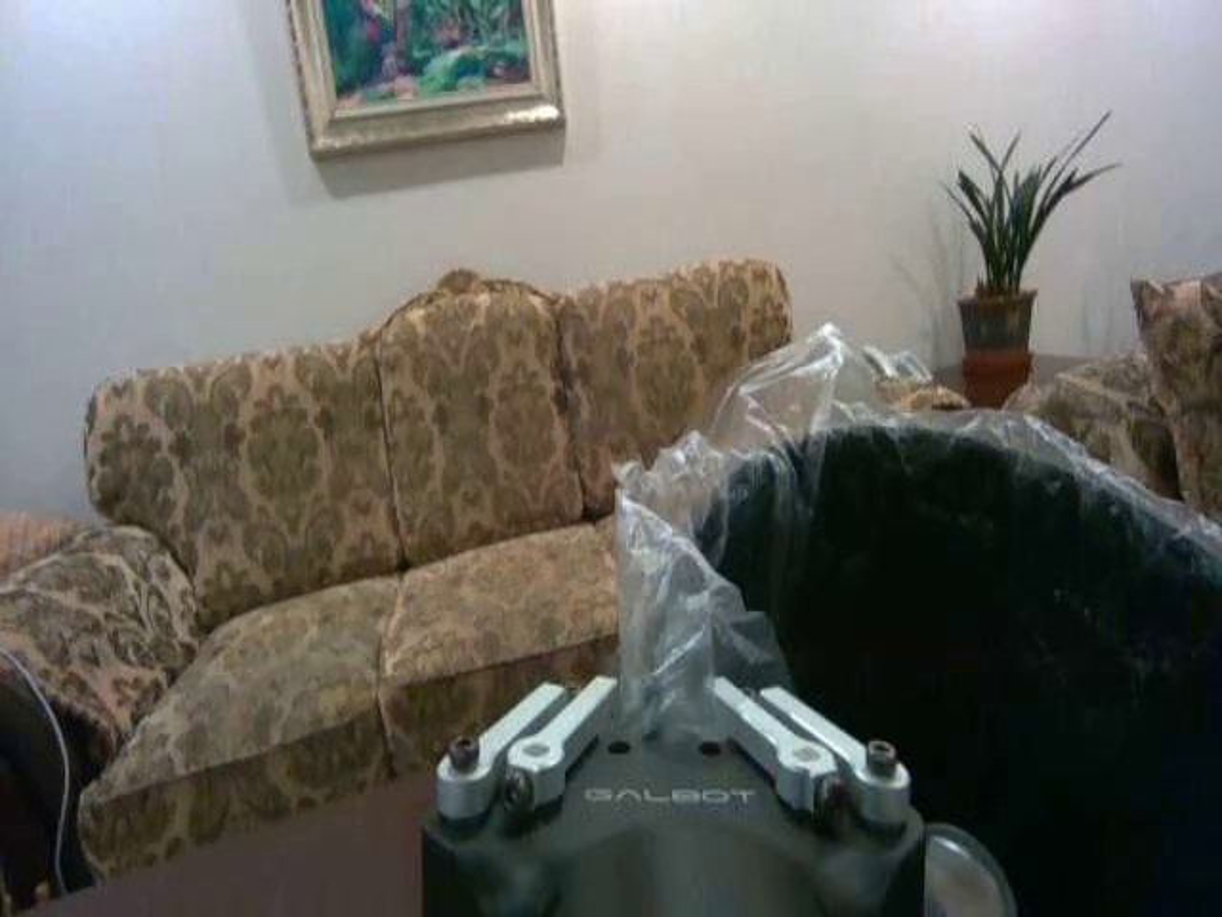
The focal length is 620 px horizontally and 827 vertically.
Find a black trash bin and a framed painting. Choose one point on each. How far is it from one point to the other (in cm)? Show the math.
Black trash bin: at (990, 610), depth ≈ 31.2 cm
Framed painting: at (392, 71), depth ≈ 193.0 cm
Offset in the image plane ≈ 131.3 cm
Depth offset = 193.0 - 31.2 = 161.8 cm
Straight-line distance = sqrt(offset in the image plane^2 + depth offset^2) = sqrt(131.3^2 + 161.8^2) = 208.4 cm
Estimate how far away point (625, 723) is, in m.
0.213
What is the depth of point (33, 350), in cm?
179.4
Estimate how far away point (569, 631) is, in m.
1.302
